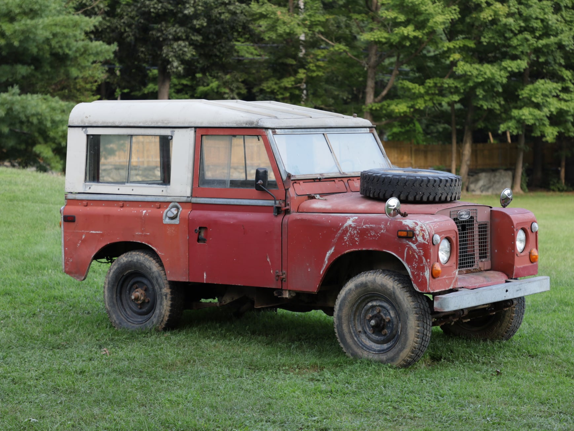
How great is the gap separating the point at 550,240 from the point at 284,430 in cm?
1168

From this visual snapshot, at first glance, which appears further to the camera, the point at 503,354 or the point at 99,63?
the point at 99,63

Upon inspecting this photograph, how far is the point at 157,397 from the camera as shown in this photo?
232 inches

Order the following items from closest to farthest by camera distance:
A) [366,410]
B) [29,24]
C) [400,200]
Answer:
[366,410] → [400,200] → [29,24]

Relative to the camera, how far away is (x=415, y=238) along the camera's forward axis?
6.18 meters

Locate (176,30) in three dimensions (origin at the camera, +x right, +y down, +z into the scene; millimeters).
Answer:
(-4416, -7395, 30896)

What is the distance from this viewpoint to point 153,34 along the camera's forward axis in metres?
31.2

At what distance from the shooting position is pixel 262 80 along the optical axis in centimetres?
3458

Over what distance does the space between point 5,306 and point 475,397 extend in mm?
5830

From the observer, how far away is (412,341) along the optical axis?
6383mm

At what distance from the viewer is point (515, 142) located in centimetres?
3709

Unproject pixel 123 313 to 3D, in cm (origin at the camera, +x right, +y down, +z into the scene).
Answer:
(-173, 103, 815)

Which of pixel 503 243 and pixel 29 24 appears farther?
pixel 29 24

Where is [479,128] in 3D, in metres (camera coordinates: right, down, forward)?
(8.85, -4.01, 35.31)

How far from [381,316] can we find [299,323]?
2100 millimetres

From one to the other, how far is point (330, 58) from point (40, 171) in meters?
12.9

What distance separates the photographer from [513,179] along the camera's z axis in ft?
115

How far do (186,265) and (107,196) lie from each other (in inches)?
48.8

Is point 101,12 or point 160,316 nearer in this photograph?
point 160,316

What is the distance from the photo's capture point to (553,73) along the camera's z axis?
32187 mm

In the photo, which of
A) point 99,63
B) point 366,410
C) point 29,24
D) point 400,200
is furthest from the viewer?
point 99,63

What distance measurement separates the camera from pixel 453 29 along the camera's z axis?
105ft

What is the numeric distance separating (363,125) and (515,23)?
23.8 meters
